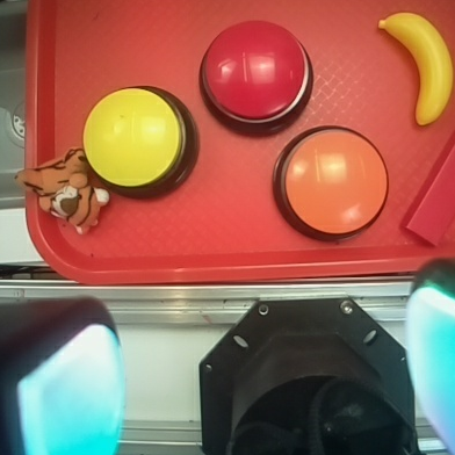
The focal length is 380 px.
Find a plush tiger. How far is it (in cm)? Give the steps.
Position in the image: (63, 189)
Edge pixels: (47, 163), (88, 229)
Span in the image = √((88 − 47)² + (229 − 163)²) = 78 px
True span ≈ 6.0 cm
Depth = focal length × true span / span in the image = 380 × 6.0 / 78 = 29.2 cm
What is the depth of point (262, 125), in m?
0.29
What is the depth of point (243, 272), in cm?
28.9
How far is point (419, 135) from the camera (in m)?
0.30
